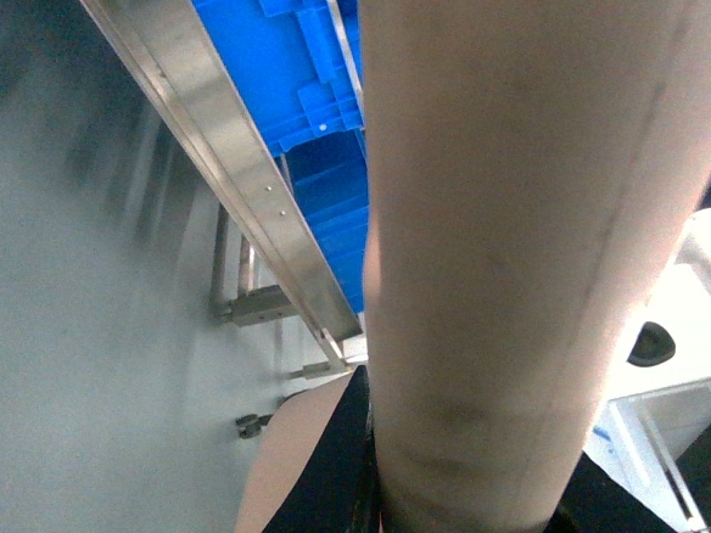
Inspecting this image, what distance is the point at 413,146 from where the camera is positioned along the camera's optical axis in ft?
0.15

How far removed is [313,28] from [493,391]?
1.956 ft

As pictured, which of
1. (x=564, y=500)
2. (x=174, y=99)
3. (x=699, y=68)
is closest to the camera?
(x=699, y=68)

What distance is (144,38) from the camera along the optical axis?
50.4 centimetres

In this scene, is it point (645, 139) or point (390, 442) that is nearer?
point (645, 139)

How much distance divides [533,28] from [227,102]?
568 millimetres

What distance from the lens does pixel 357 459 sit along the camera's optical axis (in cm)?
6.7

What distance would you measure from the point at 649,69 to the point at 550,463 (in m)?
0.04

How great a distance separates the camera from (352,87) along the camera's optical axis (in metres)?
0.63

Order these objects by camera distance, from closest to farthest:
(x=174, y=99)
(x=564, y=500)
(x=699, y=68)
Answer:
(x=699, y=68), (x=564, y=500), (x=174, y=99)

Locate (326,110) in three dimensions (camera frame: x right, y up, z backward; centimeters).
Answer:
(-3.7, 20.5, -65.2)

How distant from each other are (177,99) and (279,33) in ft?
0.45

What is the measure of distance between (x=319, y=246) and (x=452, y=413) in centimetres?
79.4

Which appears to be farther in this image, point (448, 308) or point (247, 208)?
point (247, 208)

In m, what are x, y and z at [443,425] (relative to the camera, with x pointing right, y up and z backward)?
(0.011, -0.020, -0.060)

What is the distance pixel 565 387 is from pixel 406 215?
1.07 inches

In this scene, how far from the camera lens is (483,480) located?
60 mm

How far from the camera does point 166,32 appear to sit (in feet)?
1.65

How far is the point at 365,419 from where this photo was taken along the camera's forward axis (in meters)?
0.07

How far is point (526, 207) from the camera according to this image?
4.4cm

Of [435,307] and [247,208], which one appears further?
[247,208]

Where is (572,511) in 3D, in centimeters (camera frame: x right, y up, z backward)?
(2.8, -3.2, -6.2)

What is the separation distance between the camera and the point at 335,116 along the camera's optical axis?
2.166 ft
